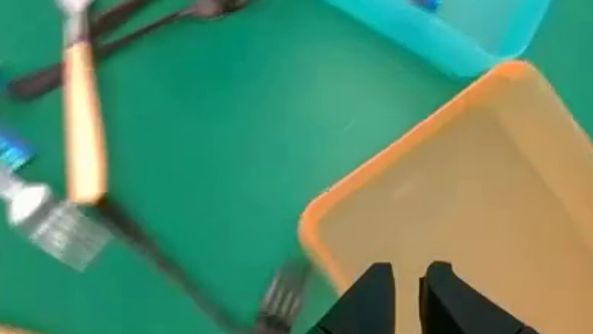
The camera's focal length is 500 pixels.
Question: Tell me the distance from the camera to point column 578, row 77.
Answer: 393 millimeters

Question: Could you work out the distance between point column 296, row 162 and point column 154, row 134?
Answer: 105 millimeters

Question: Depth of point column 11, row 54 from the viewer?
Answer: 386 millimeters

Question: Depth of point column 154, row 134 from the viewer?
Answer: 379 millimeters

Question: What's the length of the vector from point column 179, row 237 to point column 81, row 147?
Answer: 93 millimeters

Question: How far is point column 11, row 54 located from point column 415, row 0?
Answer: 303 millimeters

Question: How far away from the viewer does point column 179, row 237 sit?
Answer: 369 millimeters

Question: Guess how far point column 415, row 0 is from the lens.
Answer: 395 millimeters

